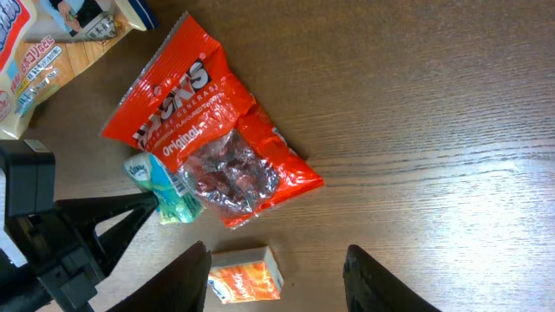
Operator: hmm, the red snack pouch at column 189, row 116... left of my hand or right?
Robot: To center on the red snack pouch at column 189, row 116, the arm must translate left.
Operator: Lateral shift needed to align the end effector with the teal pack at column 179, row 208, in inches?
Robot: Taken left-right from the claw, the teal pack at column 179, row 208 is located 3.5 inches to the left.
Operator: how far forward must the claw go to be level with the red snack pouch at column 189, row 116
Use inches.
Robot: Depth-wise, along the approach, the red snack pouch at column 189, row 116 lies in front of the fingers by 4.7 inches.
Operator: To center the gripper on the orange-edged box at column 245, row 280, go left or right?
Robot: To line up with the orange-edged box at column 245, row 280, the gripper must shift left.
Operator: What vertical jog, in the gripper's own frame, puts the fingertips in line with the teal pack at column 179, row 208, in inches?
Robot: The up/down move of the end effector in its own frame that lines it up with the teal pack at column 179, row 208 is 3.2 inches down.
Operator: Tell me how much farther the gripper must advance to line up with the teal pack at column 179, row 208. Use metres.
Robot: The approach-axis offset between the TCP and the teal pack at column 179, row 208 is 0.145 metres.
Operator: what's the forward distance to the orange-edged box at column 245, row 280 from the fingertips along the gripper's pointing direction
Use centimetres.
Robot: The approach depth from the fingertips to the orange-edged box at column 245, row 280 is about 13.6 centimetres.
